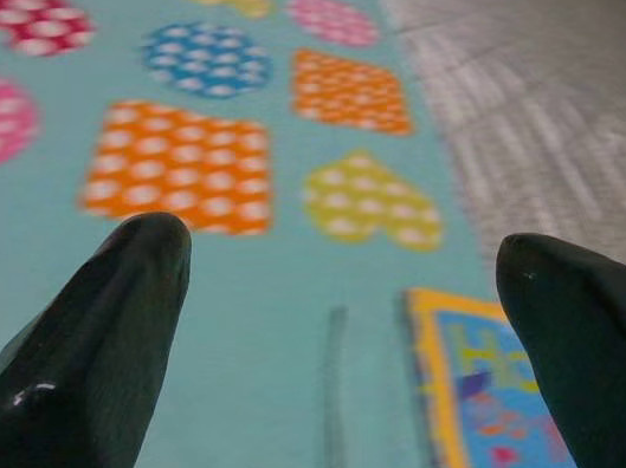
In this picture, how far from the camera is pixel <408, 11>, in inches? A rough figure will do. Close to 31 inches.
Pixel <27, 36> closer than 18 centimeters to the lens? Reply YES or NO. NO.
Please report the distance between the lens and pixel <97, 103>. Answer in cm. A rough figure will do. It's roughly 41 centimeters from the lens.
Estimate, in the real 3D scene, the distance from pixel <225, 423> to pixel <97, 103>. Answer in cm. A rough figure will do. approx 29 centimeters
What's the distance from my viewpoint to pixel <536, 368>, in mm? The camera is 88 millimeters from pixel <536, 368>.
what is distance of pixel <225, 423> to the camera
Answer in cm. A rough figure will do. It's about 27 centimeters away.
